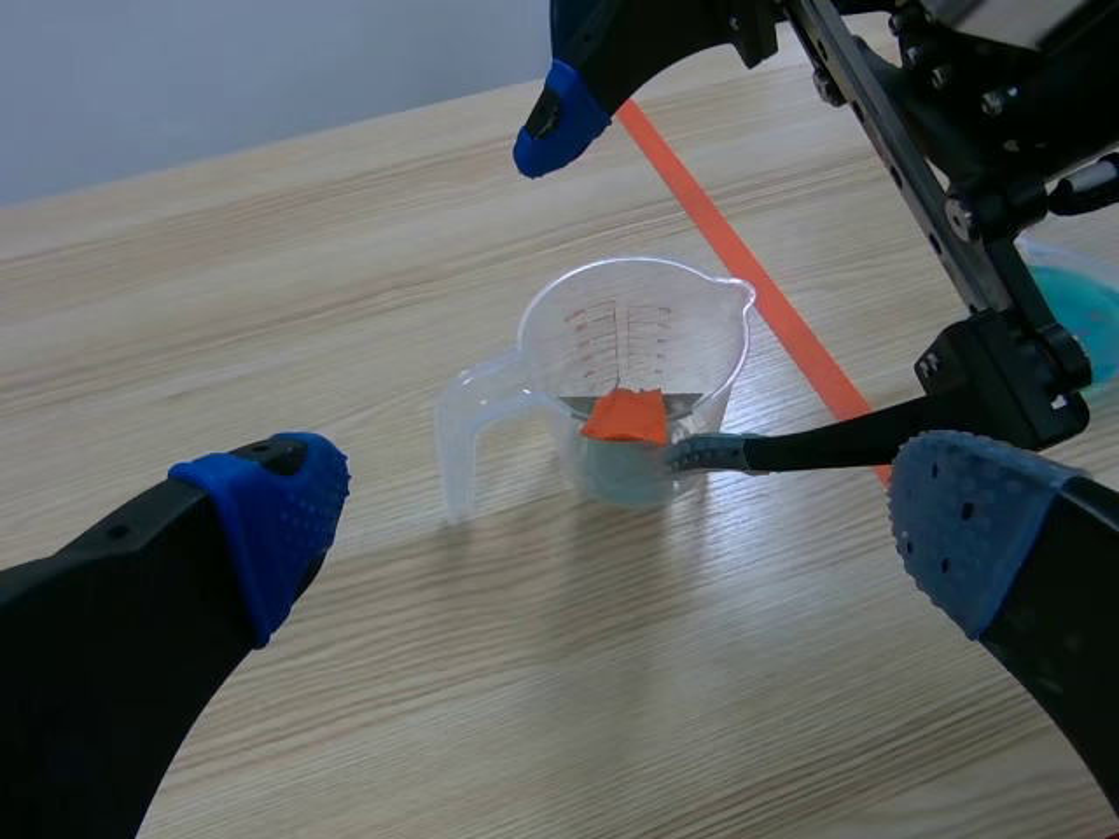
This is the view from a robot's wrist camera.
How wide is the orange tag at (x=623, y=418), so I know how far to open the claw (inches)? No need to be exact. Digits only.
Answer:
1
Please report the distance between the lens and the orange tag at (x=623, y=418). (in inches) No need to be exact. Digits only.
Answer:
10
